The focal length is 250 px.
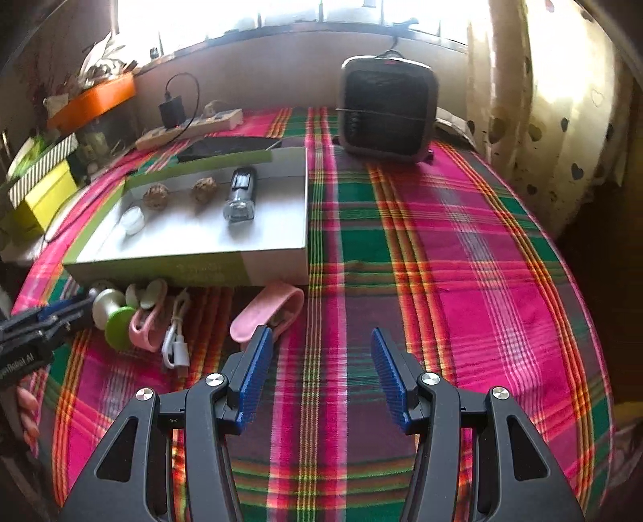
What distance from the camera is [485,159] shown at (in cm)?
33.8

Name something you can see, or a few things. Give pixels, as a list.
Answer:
- white cable (177, 341)

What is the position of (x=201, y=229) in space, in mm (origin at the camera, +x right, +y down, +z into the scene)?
(-108, -37, 206)

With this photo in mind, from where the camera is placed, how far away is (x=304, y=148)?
0.23 meters

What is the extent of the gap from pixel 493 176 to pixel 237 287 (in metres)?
0.37

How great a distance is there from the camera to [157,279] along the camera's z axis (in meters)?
0.15

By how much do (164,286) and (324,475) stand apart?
0.15 meters

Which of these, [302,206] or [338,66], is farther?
[338,66]

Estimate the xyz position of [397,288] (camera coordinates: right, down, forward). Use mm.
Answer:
(53, 13, 163)

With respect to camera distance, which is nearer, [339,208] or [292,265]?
[292,265]

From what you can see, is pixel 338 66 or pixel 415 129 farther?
pixel 338 66

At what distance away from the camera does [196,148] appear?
0.32 m

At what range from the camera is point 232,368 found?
83mm

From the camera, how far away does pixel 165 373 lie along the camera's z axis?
125 mm

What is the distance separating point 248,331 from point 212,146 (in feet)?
1.03

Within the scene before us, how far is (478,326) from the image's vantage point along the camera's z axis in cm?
14.1

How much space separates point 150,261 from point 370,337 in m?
0.15

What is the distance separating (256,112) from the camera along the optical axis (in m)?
0.47
